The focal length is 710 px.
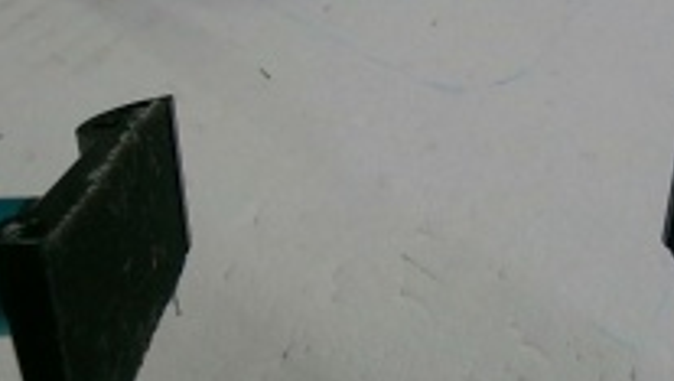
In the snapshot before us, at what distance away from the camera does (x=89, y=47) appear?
242mm

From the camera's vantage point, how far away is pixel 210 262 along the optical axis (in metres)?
0.190

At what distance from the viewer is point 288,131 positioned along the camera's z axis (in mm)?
221

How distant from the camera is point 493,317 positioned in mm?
183

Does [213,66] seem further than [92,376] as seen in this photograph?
Yes

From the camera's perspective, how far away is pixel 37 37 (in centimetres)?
24.4

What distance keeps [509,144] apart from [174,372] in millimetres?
122

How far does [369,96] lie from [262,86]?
3.6 cm

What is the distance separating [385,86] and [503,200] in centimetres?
5.8

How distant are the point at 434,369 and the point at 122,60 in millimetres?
145

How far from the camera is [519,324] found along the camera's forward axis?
0.183 metres

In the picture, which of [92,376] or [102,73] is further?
[102,73]

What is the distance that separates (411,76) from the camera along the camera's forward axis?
0.789 ft

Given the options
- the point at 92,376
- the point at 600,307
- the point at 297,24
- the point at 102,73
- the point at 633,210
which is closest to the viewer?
the point at 92,376

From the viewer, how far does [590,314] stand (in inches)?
7.30

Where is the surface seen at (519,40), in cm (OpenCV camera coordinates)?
(6.7, -5.5, 25.7)

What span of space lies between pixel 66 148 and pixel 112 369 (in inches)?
5.53

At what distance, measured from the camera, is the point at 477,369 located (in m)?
0.174

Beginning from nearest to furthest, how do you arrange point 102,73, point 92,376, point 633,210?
1. point 92,376
2. point 633,210
3. point 102,73

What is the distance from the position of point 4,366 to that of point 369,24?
16.2 cm

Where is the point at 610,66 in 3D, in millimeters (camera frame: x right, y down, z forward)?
(99, -45, 251)

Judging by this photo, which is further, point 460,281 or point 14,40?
point 14,40

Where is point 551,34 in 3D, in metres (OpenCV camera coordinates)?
(0.081, -0.059, 0.261)
